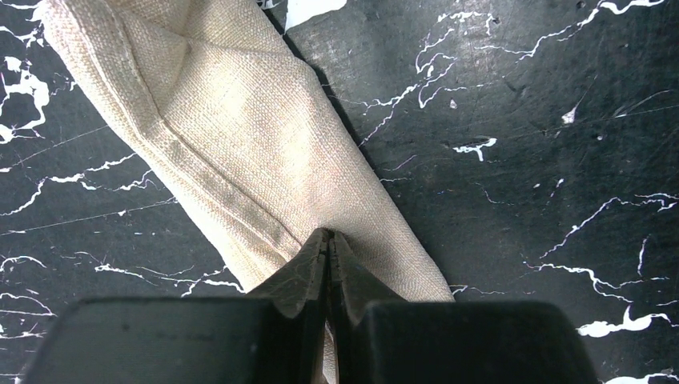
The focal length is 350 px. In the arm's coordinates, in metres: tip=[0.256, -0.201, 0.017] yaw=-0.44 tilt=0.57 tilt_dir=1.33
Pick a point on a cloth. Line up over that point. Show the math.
Cloth: pixel (191, 78)
Going straight down, the gripper lands at: (329, 229)
Error right in the image: about -0.052 m
Error up in the image: about 0.065 m
Image right, in the arm's axes = (cos(yaw), sin(yaw)) = (cos(-0.44), sin(-0.44)) = (0.905, -0.426)
Image up, in the arm's axes = (-sin(yaw), cos(yaw)) = (0.426, 0.905)
Move = error right * image right + error up * image up = -0.052 * (0.905, -0.426) + 0.065 * (0.426, 0.905) = (-0.019, 0.081) m
Target = tip + move = (0.256, -0.201) + (-0.019, 0.081) = (0.237, -0.120) m
Distance to move = sqrt((-0.019)^2 + 0.081^2) = 0.083 m
Lined up before the move (within 0.02 m)? 0.083 >= 0.02, so no
